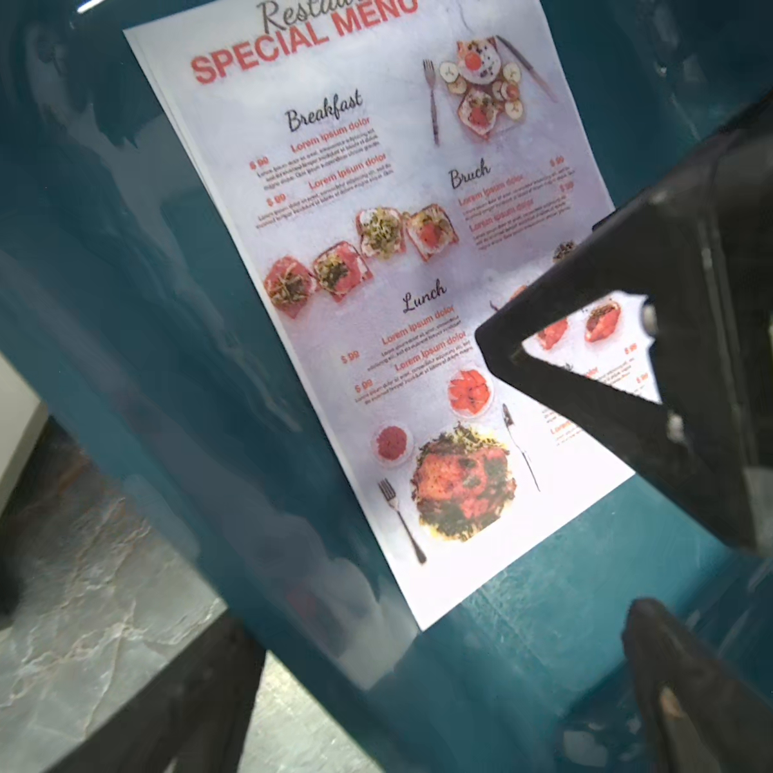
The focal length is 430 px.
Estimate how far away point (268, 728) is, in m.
0.16
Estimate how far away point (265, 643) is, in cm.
9.3
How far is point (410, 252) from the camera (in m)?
0.16
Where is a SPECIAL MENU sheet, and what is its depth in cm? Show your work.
Position in the image: (380, 130)
Endpoints: (277, 329), (598, 169)
Apparent size = √((598 − 277)² + (329 − 169)²) = 359 px
Real size ≈ 14.1 cm
Distance from the camera = focal length × real size ÷ apparent size = 430 × 14.1 ÷ 359 = 16.9 cm
